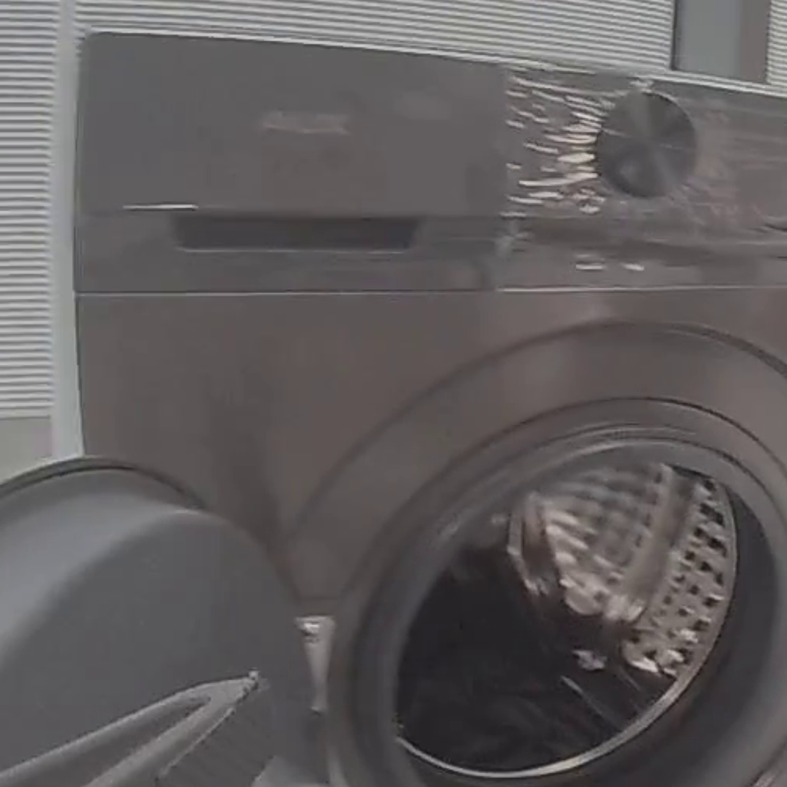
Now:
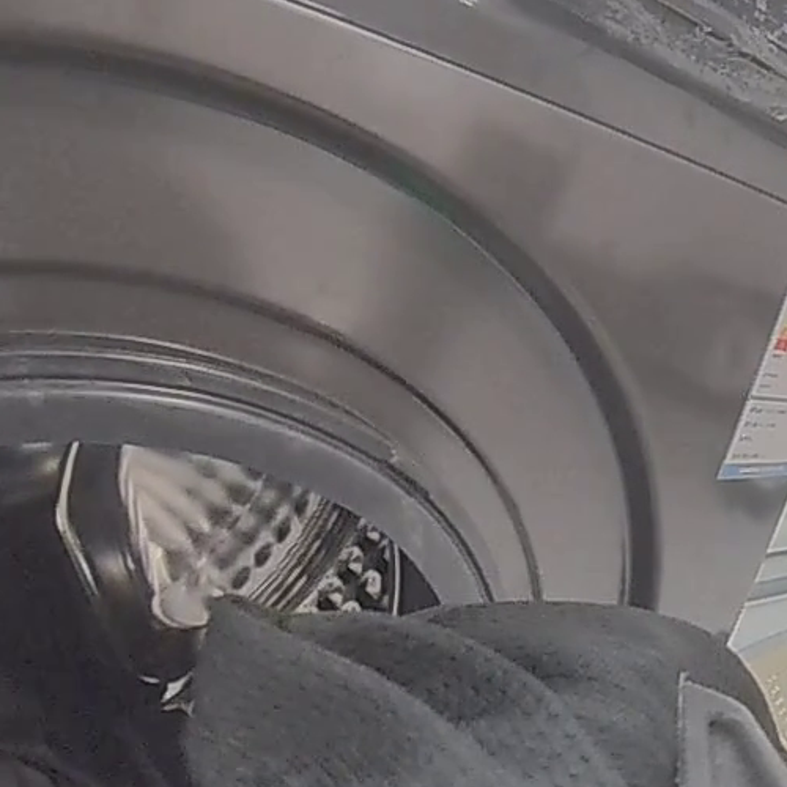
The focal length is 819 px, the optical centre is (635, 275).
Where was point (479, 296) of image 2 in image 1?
[742, 372]
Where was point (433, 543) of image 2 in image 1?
[744, 483]
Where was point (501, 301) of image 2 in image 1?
[752, 371]
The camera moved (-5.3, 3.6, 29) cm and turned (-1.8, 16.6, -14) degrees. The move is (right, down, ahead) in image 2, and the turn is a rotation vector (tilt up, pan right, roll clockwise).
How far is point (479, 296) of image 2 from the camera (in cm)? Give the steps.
Match in image 1: (742, 372)
Lens distortion: small
With the camera's turn undone = (742, 372) rotated by (1.8, -16.6, 14) degrees = (482, 341)
Parallax in y = 341 − 296 = 45 px
Pixels from centre = 341 − 275 = 66 px
Depth = (focal length × move down − pixels from centre × move ahead) / parallax = (819 × 3.6 − 66 × 29) / 45 = (2948.4 − 1914) / 45 = 1034.4 / 45 = 23.0 cm
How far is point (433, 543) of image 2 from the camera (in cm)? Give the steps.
Match in image 1: (744, 483)
Lens distortion: too large to triangulate
Depth by eye ≈ 24.4 cm
